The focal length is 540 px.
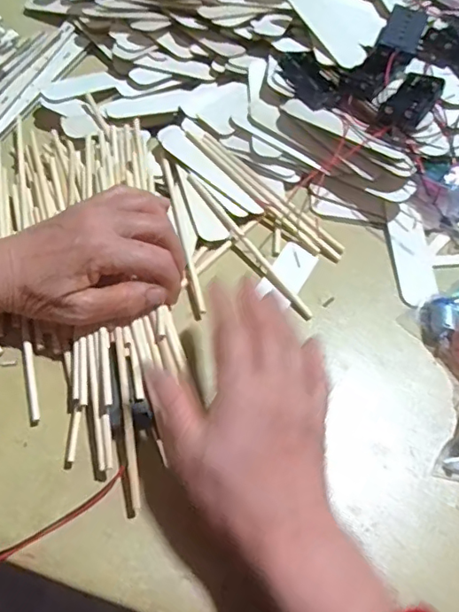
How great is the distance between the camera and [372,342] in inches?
15.67

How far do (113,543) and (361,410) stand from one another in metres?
0.175

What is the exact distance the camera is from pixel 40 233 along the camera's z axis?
1.133 feet

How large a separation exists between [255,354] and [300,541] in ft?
0.315

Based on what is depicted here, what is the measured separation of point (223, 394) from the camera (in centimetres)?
29.6

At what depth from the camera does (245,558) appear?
26.9 centimetres

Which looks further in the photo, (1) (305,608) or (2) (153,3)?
(2) (153,3)

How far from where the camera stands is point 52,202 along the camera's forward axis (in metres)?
0.408

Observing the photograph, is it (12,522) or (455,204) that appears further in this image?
(455,204)

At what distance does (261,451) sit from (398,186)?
25.5cm

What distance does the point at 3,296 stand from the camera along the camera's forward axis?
0.329m

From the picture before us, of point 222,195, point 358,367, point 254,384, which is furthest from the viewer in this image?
point 222,195

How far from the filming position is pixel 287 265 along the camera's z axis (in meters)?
0.421

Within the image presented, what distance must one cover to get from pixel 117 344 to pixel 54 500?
0.331 ft

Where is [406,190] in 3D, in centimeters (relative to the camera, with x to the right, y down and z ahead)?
(13.8, -9.2, 43.5)

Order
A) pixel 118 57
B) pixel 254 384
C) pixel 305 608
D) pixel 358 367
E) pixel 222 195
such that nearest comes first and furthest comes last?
pixel 305 608 < pixel 254 384 < pixel 358 367 < pixel 222 195 < pixel 118 57

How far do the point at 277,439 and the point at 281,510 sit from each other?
34 mm

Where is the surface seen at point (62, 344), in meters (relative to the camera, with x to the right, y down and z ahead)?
(-0.115, 0.027, 0.359)

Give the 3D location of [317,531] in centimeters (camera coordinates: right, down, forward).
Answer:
(4.1, 10.9, 27.6)

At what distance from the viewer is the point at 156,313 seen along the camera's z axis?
35.7cm

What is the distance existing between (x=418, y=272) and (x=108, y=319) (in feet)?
0.789

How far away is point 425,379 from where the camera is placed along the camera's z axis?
39.0 cm

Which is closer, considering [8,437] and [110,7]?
[8,437]
